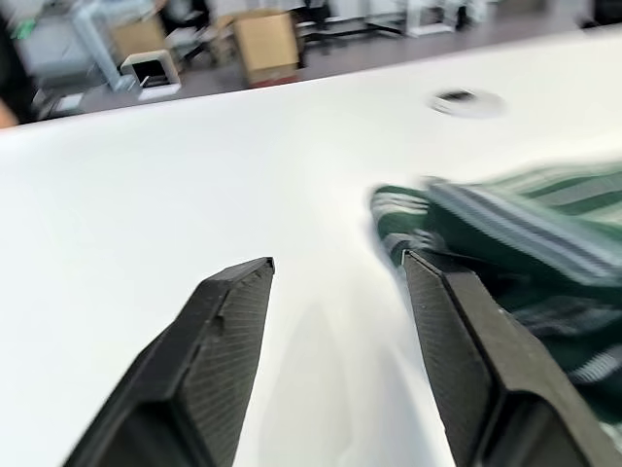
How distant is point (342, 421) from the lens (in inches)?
4.64

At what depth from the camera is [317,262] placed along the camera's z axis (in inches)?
7.03

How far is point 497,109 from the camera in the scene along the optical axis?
0.303 metres

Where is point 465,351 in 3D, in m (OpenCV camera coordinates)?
(0.029, 0.021, 0.060)

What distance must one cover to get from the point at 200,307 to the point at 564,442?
7.1cm

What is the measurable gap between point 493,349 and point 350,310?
0.100m

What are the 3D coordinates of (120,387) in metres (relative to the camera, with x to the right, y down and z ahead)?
(-0.036, 0.025, 0.053)

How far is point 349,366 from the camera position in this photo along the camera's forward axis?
13.3 centimetres

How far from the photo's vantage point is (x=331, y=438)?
11.4 cm

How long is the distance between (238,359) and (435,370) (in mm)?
49

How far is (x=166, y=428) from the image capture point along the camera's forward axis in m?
0.054

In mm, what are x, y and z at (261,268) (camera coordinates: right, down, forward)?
(-19, 6, 92)

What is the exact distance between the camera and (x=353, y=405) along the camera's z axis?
122 millimetres

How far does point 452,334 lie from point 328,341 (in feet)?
0.281

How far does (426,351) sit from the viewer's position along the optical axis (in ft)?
0.264

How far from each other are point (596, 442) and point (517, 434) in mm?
13

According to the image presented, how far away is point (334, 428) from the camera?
116 mm
